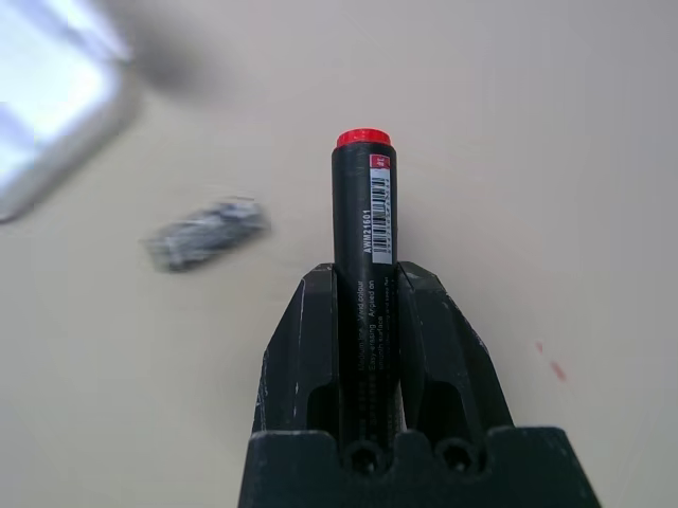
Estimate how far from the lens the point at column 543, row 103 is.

22.1 cm.

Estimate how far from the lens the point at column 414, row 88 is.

20.9 cm.

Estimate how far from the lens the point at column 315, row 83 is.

20.1 cm.

